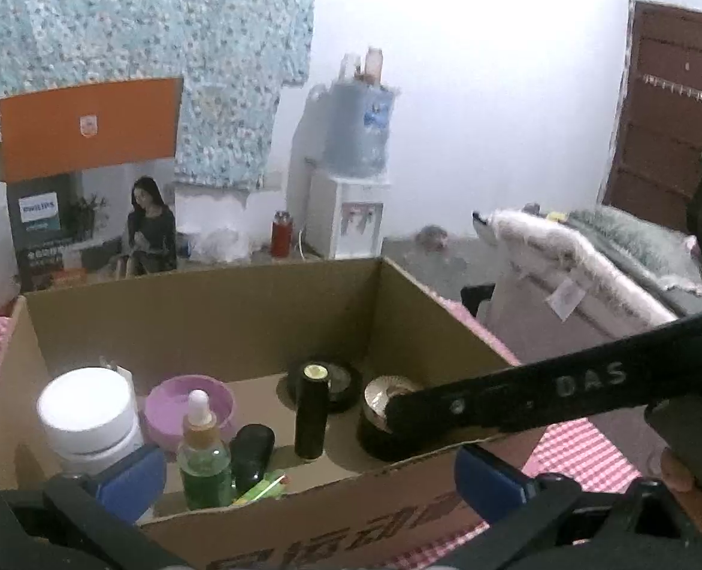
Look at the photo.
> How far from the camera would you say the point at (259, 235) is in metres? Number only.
2.02
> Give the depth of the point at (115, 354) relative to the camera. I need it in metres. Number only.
0.33
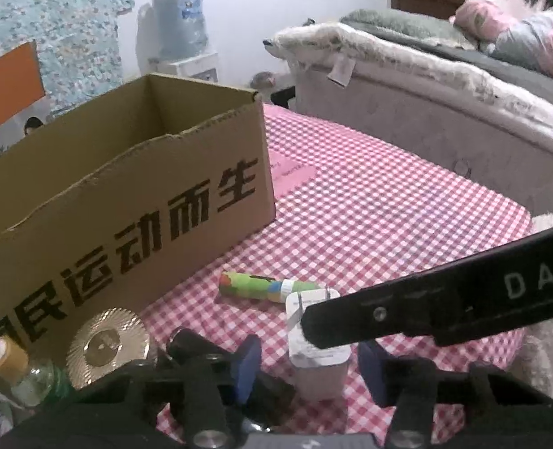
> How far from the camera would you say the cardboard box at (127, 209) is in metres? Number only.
0.19
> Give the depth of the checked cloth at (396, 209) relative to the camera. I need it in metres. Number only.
0.29
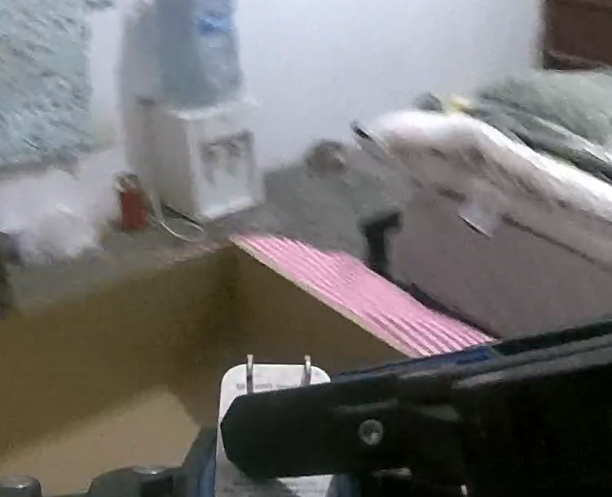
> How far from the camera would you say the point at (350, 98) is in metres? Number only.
2.50
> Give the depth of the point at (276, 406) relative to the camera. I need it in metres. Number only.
0.11
